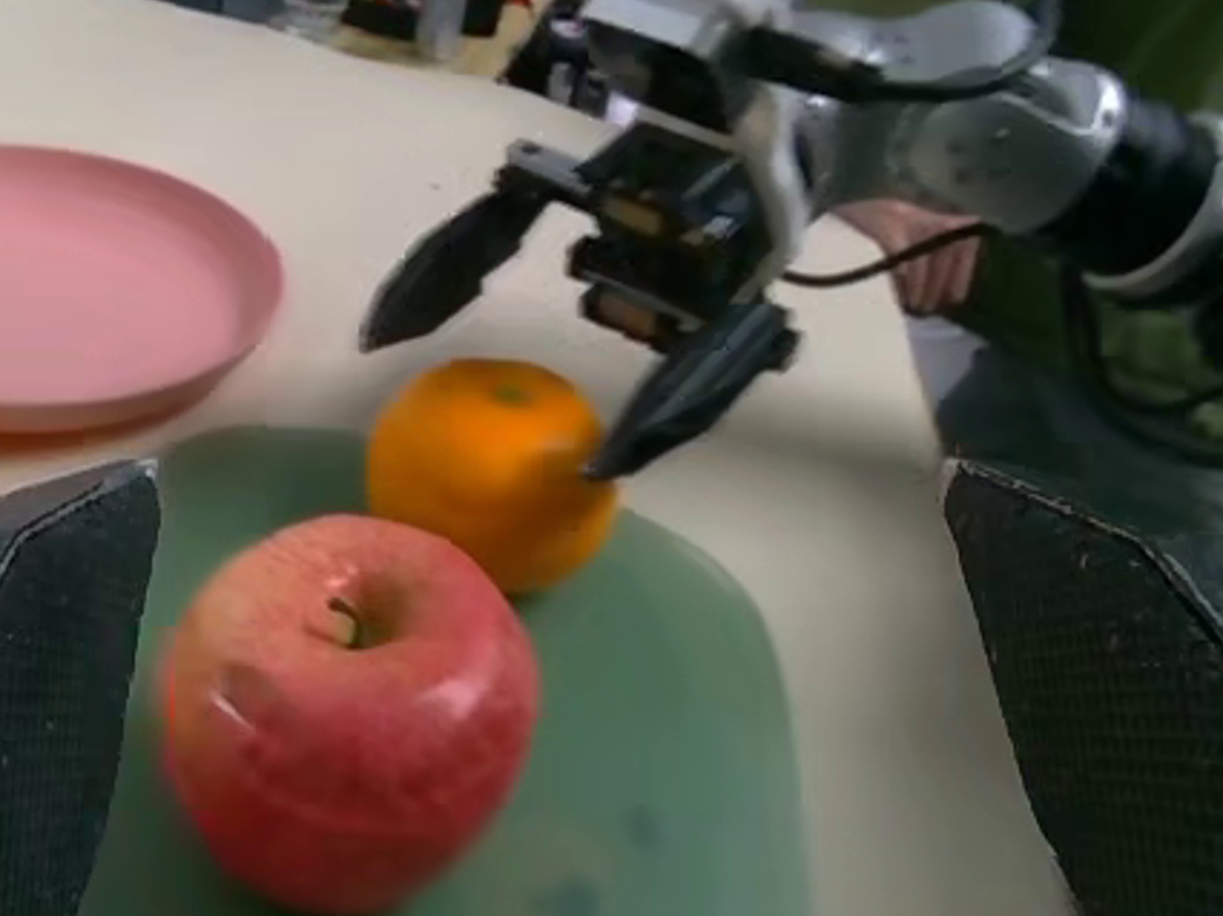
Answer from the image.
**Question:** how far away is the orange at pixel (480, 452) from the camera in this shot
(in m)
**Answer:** 0.304 meters

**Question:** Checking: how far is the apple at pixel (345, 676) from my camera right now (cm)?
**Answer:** 20.9 centimeters

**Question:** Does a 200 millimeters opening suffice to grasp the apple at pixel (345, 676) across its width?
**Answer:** yes

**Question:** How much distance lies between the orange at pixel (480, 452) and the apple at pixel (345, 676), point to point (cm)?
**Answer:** 10.6 centimeters

